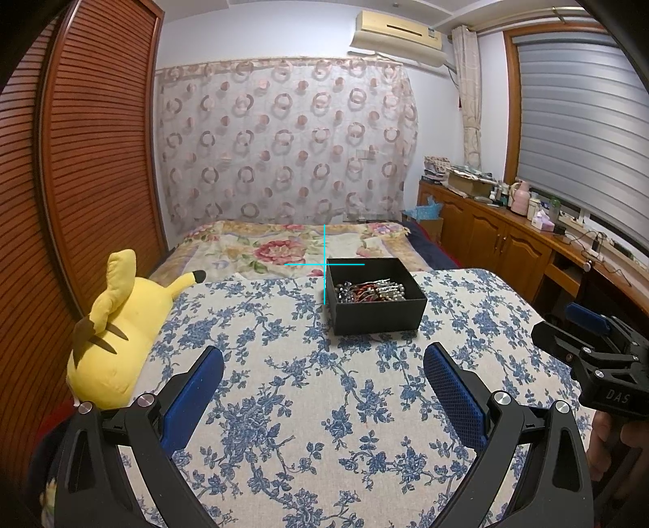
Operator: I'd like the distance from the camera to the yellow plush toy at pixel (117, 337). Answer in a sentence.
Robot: From where the picture was taken, the yellow plush toy at pixel (117, 337) is about 16.0 inches away.
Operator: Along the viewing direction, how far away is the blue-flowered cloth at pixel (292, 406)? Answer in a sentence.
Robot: The distance between the lens and the blue-flowered cloth at pixel (292, 406) is 9.5 inches.
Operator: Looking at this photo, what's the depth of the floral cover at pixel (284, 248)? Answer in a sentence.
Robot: From where the picture was taken, the floral cover at pixel (284, 248) is about 49.5 inches away.
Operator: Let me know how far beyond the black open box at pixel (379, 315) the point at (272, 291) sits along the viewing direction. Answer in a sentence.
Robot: The distance from the camera to the point at (272, 291) minus the distance to the black open box at pixel (379, 315) comes out to 4.2 inches.
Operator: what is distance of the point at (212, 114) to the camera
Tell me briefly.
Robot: The point at (212, 114) sits 63.1 inches from the camera.
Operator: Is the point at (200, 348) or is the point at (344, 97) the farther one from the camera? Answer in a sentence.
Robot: Out of the point at (200, 348) and the point at (344, 97), the one further from the camera is the point at (344, 97).
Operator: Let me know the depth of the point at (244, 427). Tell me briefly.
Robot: The point at (244, 427) is at a depth of 8.4 inches.
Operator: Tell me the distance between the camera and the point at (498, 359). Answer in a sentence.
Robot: The range from the camera to the point at (498, 359) is 11.2 inches.
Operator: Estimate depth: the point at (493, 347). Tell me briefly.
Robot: The depth of the point at (493, 347) is 12.0 inches.
